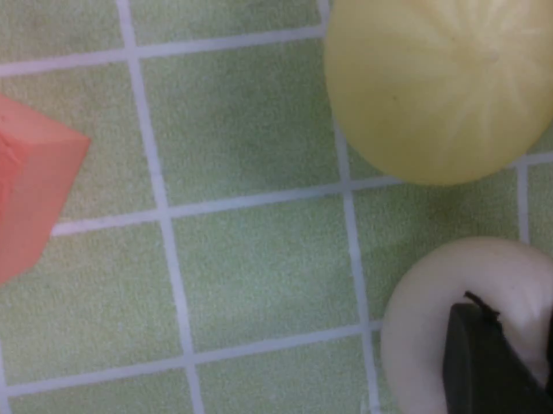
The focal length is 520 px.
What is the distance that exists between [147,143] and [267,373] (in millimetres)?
70

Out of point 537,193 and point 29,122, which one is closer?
point 29,122

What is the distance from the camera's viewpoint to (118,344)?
14.1cm

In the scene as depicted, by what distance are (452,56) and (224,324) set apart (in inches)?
3.49

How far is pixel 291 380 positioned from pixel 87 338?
5.5 centimetres

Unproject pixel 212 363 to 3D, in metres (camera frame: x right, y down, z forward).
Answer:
(-0.017, 0.043, 0.143)

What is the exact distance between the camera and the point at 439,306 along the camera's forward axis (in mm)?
117

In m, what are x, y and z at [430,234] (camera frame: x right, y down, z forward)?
(0.042, 0.008, 0.141)

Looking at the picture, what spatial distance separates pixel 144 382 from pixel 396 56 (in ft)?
0.346

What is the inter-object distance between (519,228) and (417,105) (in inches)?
2.42

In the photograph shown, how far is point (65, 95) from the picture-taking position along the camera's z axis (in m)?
0.132

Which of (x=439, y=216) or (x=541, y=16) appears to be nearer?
(x=541, y=16)

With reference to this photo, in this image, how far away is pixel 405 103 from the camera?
104 mm

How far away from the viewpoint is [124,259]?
0.453 feet

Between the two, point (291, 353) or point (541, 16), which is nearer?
point (541, 16)

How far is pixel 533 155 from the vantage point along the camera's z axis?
13.9cm

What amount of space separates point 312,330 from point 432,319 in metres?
0.037

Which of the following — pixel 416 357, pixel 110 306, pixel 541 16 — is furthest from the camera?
pixel 110 306

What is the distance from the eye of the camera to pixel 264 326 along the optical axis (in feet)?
0.467

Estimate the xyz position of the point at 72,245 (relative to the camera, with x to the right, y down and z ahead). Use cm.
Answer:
(-5.2, 1.0, 13.7)

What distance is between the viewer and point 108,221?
137 mm

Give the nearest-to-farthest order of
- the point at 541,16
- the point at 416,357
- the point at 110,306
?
the point at 541,16 → the point at 416,357 → the point at 110,306

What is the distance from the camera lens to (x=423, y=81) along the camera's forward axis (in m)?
0.101
